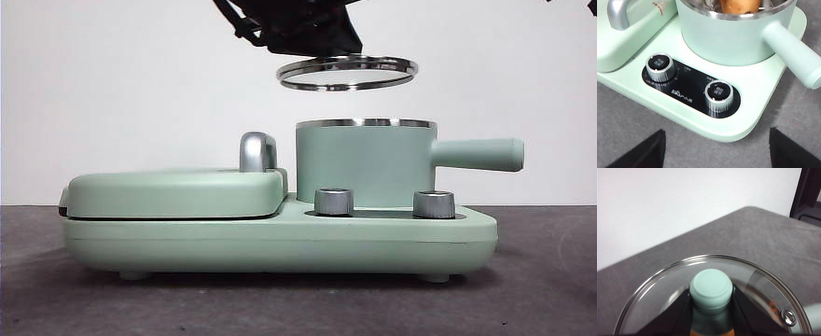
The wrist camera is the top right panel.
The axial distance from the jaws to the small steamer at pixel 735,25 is 17.5 cm.
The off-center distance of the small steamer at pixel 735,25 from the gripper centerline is 1.9 cm to the right.
